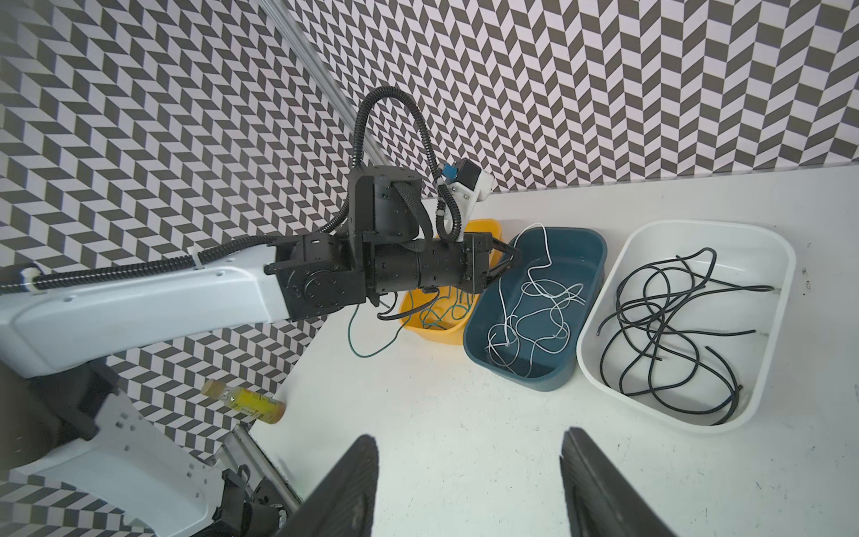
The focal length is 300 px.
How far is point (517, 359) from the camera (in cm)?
47.2
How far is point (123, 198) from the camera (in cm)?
53.6
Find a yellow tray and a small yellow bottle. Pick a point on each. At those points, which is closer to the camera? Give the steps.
Yellow tray: at (448, 336), depth ≈ 50.1 cm
Small yellow bottle: at (261, 407), depth ≈ 61.9 cm
Depths: 50.1 < 61.9
Closer to the camera: yellow tray
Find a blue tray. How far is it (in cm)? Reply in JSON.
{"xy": [577, 245], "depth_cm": 48.9}
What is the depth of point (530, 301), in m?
0.53
